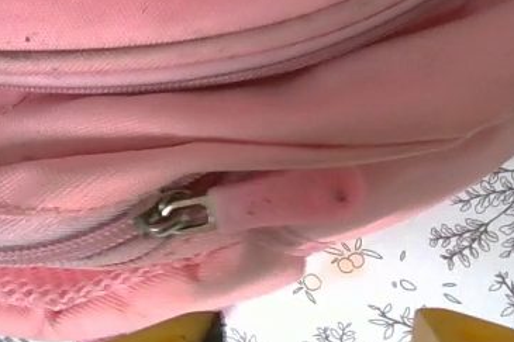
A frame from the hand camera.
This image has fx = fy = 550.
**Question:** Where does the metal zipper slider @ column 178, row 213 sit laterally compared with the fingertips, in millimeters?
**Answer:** Left 28 mm

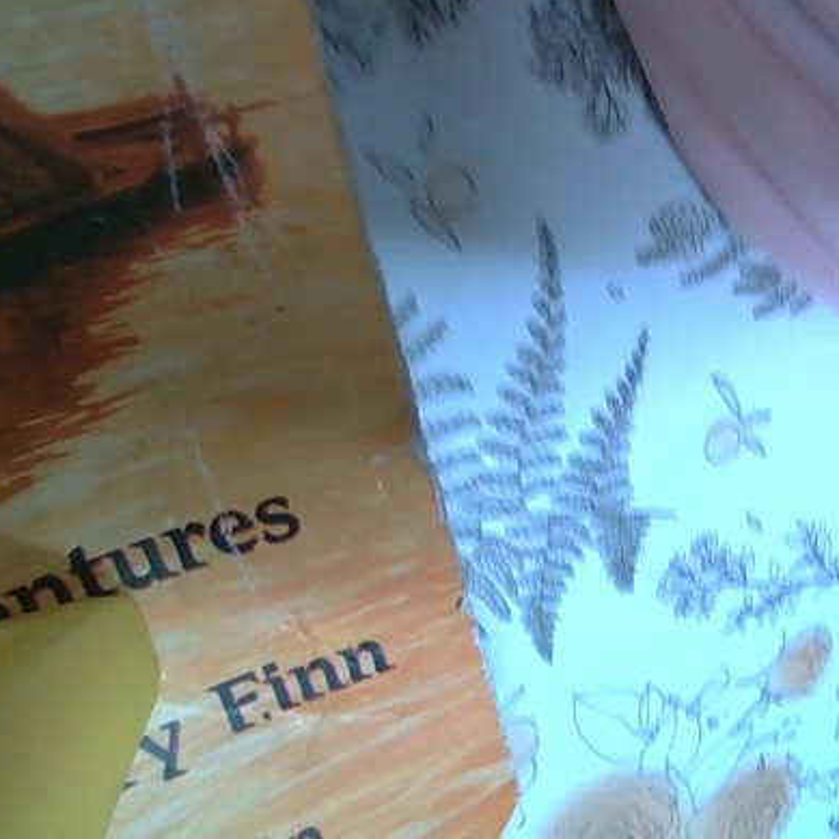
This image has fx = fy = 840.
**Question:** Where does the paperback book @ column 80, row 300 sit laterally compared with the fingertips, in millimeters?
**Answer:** Left 45 mm

